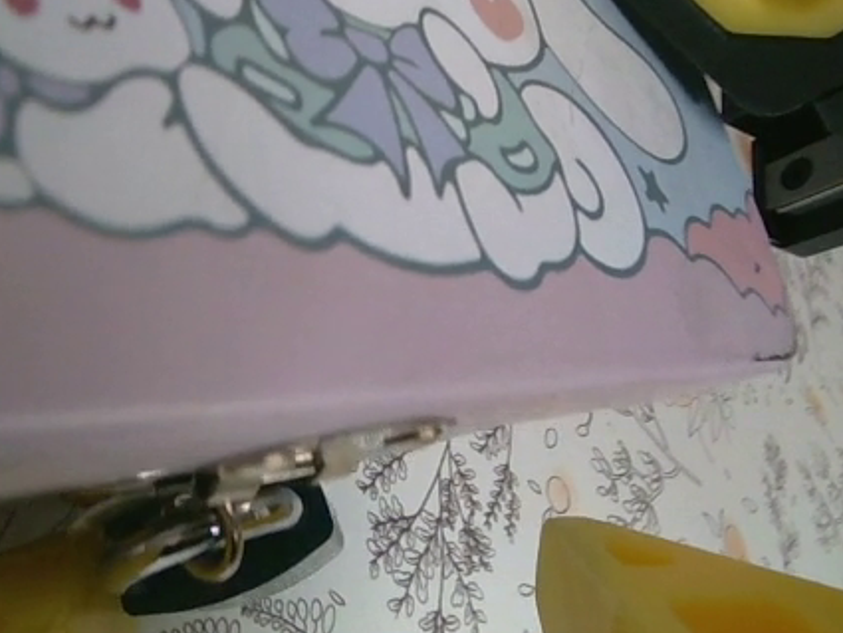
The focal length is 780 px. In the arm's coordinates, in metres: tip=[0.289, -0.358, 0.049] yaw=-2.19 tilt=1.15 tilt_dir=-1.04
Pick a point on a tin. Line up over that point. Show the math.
Tin: at (282, 92)
Spot straight below the gripper: (192, 586)
Gap right in the picture ≈ -0.044 m, ignoring height (the point only appears right of the landing spot because of the viewpoint)
Gap up in the picture ≈ 0.017 m
Picture right, in the arm's axes = (cos(yaw), sin(yaw)) = (cos(-2.19), sin(-2.19)) = (-0.580, -0.814)
Picture up, in the arm's axes = (-sin(yaw), cos(yaw)) = (0.814, -0.580)
Move = gap right × picture right + gap up × picture up = -0.044 × (-0.580, -0.814) + 0.017 × (0.814, -0.580) = (0.039, 0.026) m
Target = tip + move = (0.289, -0.358) + (0.039, 0.026) = (0.328, -0.332) m
Length of the move = √(0.039² + 0.026²) = 0.047 m
Lined up already (within 0.02 m)? 0.047 ≥ 0.02, so no
